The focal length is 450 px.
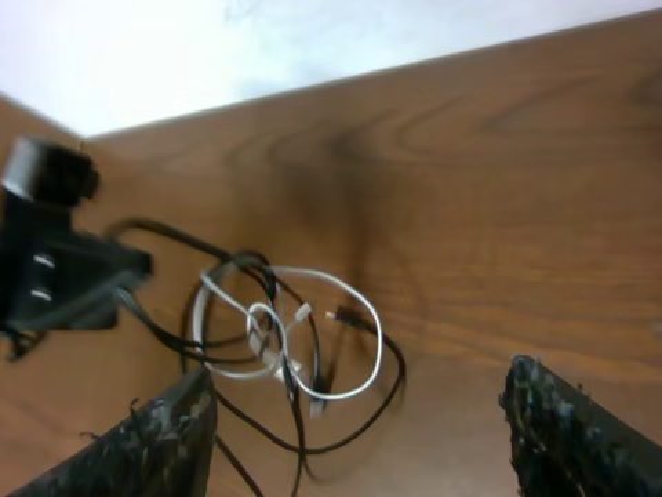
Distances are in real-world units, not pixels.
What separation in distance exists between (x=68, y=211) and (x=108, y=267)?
8.1 cm

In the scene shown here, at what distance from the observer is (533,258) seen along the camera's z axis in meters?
0.396

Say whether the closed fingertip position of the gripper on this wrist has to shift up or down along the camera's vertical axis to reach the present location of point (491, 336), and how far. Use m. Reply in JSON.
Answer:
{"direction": "down", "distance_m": 0.044}

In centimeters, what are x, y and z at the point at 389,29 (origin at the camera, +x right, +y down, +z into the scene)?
(6.9, -25.5, 51.5)

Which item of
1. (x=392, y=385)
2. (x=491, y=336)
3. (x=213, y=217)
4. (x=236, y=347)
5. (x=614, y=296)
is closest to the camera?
(x=614, y=296)

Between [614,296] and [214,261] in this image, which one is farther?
[214,261]

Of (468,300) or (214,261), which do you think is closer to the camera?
(468,300)

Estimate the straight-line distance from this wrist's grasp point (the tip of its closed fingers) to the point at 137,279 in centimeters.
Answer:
22.6

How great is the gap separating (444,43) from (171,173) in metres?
0.497

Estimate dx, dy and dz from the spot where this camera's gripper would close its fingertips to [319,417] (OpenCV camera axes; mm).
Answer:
(-15, 139, 366)

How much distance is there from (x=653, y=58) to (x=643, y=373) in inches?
11.31

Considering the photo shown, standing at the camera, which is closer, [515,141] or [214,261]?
[515,141]

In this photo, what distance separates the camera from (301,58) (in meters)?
0.600

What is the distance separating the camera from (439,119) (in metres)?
0.507

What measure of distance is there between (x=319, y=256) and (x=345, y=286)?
58 mm

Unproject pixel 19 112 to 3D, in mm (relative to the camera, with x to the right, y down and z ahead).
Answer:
(-636, -278, 933)

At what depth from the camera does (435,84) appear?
529 mm

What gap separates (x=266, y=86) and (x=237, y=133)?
3.45 inches

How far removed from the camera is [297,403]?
481mm

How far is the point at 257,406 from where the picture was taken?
0.508 meters

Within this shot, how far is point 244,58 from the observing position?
0.628 m

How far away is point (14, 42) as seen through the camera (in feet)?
2.357

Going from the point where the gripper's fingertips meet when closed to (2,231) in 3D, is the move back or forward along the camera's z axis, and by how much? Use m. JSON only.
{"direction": "forward", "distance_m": 0.186}

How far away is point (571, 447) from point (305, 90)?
2.134 ft

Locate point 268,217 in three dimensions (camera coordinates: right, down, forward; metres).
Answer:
(-0.084, -0.042, 0.607)

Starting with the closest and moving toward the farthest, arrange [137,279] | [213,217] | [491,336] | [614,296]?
[137,279] < [614,296] < [491,336] < [213,217]

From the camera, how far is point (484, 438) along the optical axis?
0.368 metres
